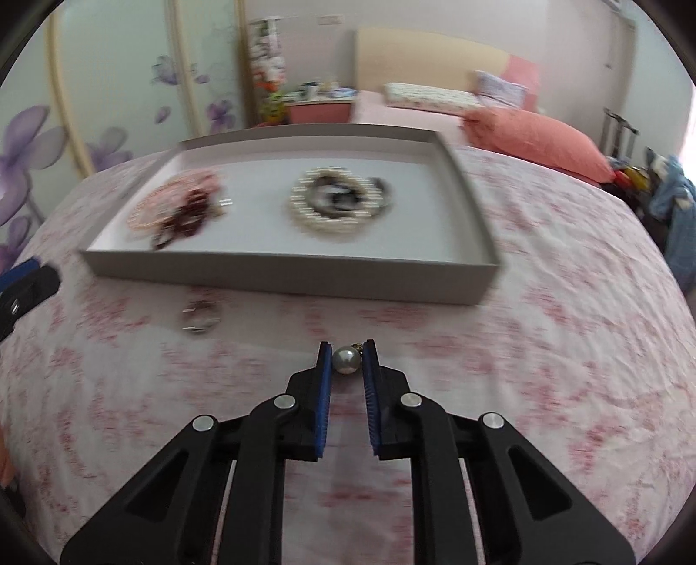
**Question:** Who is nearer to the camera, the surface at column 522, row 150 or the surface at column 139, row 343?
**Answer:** the surface at column 139, row 343

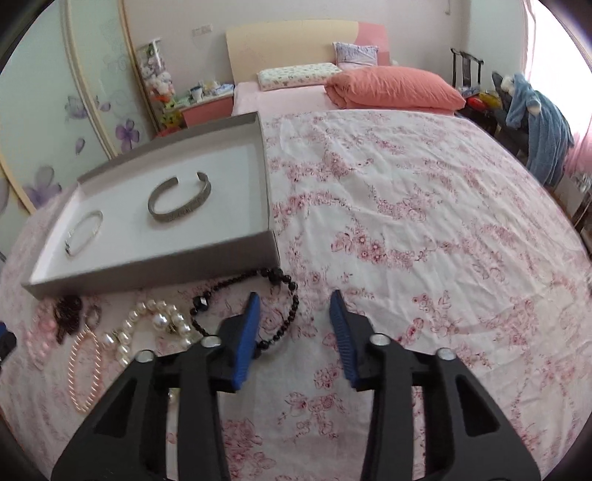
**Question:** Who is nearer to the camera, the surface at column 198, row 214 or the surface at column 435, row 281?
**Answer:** the surface at column 435, row 281

